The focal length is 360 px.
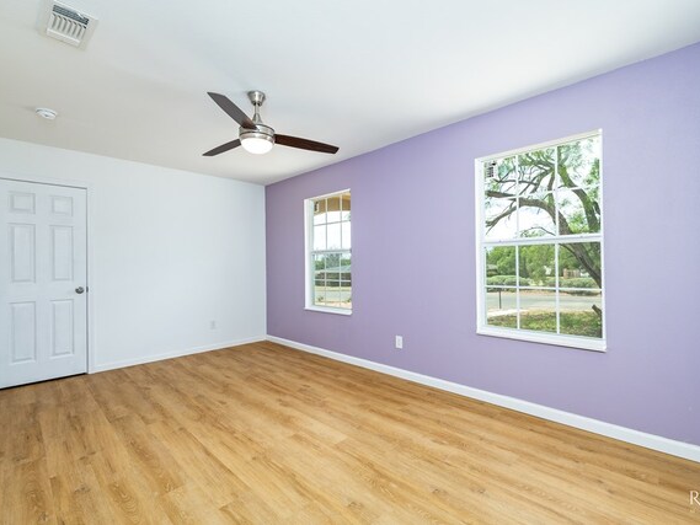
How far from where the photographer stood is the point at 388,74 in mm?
2485

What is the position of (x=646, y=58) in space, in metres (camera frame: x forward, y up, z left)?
(2.28, 1.29, -1.88)

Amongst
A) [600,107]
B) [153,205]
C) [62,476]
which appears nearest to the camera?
[62,476]

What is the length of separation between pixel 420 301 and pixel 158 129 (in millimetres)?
3018

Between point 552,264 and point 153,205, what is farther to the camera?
point 153,205

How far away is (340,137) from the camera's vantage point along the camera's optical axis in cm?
366

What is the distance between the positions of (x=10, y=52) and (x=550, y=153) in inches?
145

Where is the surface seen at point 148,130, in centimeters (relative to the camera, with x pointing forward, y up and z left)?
(344, 125, 192)

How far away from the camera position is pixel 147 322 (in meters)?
4.56

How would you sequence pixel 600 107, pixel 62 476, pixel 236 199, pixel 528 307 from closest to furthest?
pixel 62 476, pixel 600 107, pixel 528 307, pixel 236 199

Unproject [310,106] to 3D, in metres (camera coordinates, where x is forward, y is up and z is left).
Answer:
(2.94, 1.27, 0.32)

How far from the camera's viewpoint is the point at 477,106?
2.99 meters

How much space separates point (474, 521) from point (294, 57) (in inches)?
107

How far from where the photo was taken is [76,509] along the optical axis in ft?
5.91

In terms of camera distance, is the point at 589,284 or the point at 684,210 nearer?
the point at 684,210

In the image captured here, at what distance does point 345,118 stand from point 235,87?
982 mm

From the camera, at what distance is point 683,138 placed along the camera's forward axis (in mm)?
2171

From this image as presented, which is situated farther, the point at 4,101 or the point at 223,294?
the point at 223,294

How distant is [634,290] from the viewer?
236 cm

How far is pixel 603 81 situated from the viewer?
8.10ft

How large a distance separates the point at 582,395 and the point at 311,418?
2.00m

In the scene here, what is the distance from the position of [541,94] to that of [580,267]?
1.35 metres

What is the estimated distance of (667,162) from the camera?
87.7 inches
